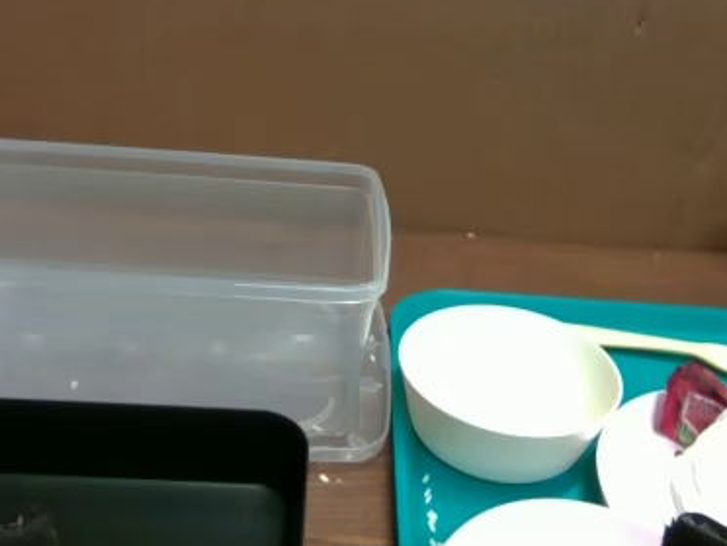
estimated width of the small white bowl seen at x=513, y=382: 11 cm
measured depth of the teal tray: 32 cm
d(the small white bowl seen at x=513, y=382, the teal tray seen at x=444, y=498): 10 cm
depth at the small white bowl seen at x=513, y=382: 39 cm
